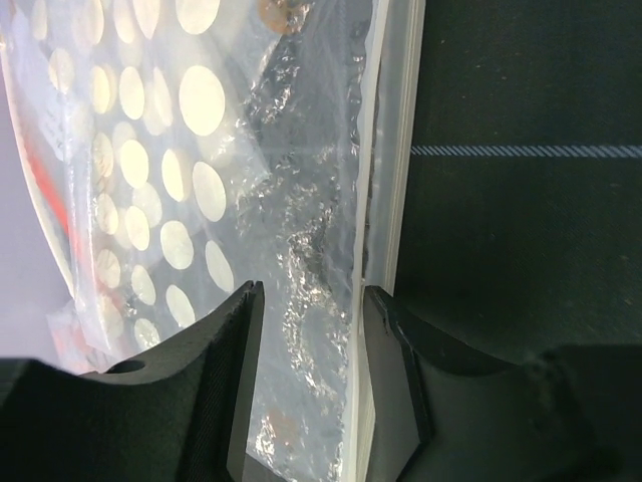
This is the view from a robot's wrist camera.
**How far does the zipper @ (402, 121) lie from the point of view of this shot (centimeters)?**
12.8 cm

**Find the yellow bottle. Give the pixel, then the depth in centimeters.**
I'd need a view that shows the yellow bottle, and this one doesn't.

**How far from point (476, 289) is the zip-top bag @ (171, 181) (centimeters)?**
17.3 cm

